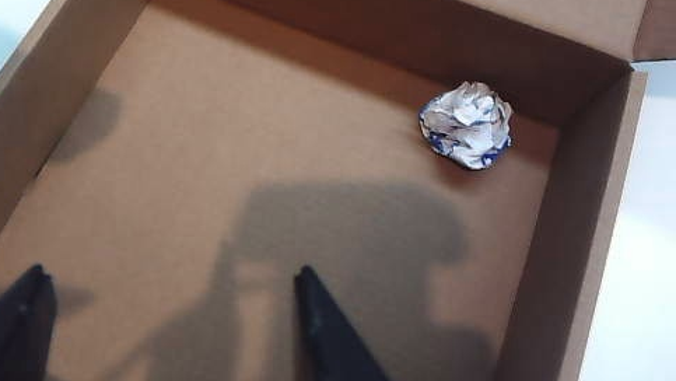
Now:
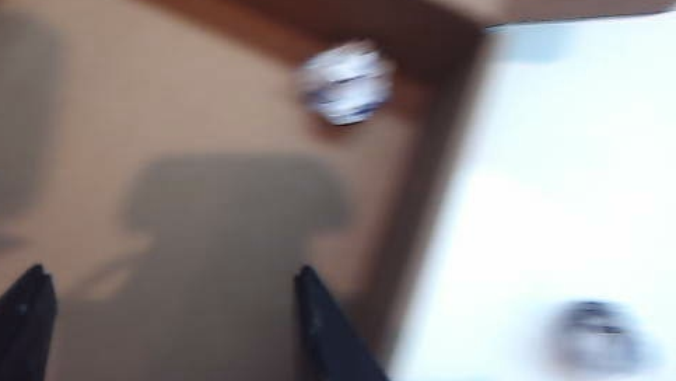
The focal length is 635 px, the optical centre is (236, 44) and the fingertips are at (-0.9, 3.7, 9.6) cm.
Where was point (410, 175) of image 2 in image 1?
[541, 221]
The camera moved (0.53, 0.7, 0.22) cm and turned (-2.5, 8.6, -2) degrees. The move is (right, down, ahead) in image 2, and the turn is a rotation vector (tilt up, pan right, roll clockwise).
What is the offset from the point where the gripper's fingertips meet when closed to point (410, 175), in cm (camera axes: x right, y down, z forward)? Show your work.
Same point in image 1: (541, 221)
Lens distortion: small
With the camera's turn undone = (541, 221) rotated by (2.5, -8.6, 2) degrees = (423, 191)
Shift in y = 191 − 175 = 16 px
Pixels from centre = 191 − 44 = 147 px
Depth = (focal length × move down − pixels from centre × move ahead) ÷ shift = (635 × 0.7 − 147 × 0.22) ÷ 16 = (444.5 − 32.34) ÷ 16 = 412.16 ÷ 16 = 25.8 cm
Right of the camera = (x − centre x) × depth ÷ focal length = (410 − 236) × 25.8 ÷ 635 = 7.1 cm
Down from the camera = (y − centre y) × depth ÷ focal length = (175 − 44) × 25.8 ÷ 635 = 5.3 cm
From the fingertips = (right, down, depth) − fingertips = (7.1, 5.3, 25.8) − (-0.9, 3.7, 9.6) = (8.0, 1.6, 16.2) cm
If I closed now, would that point be between the fingertips? no
